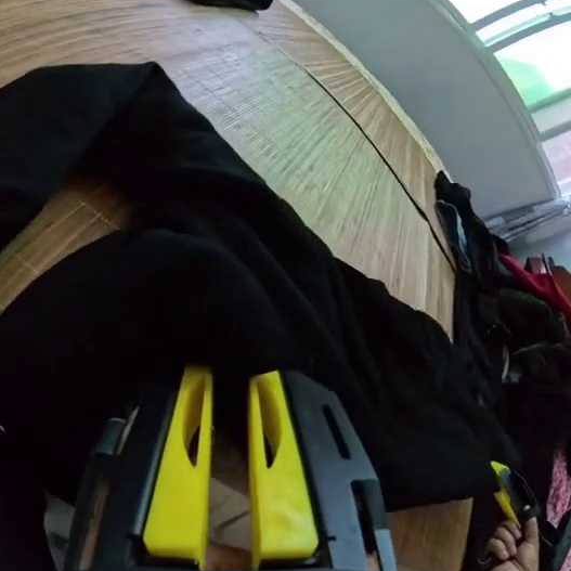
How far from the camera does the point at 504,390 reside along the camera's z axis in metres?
0.765

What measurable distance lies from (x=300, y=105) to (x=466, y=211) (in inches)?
30.43

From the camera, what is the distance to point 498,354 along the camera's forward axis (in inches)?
32.59

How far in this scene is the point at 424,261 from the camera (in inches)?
29.29

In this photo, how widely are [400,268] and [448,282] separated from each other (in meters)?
0.330

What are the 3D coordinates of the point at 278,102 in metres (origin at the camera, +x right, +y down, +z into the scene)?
(0.000, -0.354, 0.553)

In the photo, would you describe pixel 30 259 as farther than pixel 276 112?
No

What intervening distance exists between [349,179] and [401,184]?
325 millimetres

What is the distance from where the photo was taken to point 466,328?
2.592 feet

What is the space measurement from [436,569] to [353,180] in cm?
80.2

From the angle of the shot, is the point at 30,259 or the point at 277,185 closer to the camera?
the point at 30,259

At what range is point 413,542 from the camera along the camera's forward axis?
0.369 metres

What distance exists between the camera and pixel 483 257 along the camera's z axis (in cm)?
95.2

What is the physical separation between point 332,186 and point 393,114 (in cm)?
106.2

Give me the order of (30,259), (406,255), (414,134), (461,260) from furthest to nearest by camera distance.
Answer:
(414,134)
(461,260)
(406,255)
(30,259)

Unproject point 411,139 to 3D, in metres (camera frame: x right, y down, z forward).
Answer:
(0.573, -0.677, 1.299)

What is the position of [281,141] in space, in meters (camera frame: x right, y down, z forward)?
(0.000, -0.236, 0.487)

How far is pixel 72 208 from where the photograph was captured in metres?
0.221

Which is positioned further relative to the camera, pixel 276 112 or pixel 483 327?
pixel 483 327

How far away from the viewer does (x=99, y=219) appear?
0.769ft

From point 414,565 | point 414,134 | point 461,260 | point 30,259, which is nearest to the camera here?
point 30,259

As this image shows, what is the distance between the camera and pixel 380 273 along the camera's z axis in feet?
1.796
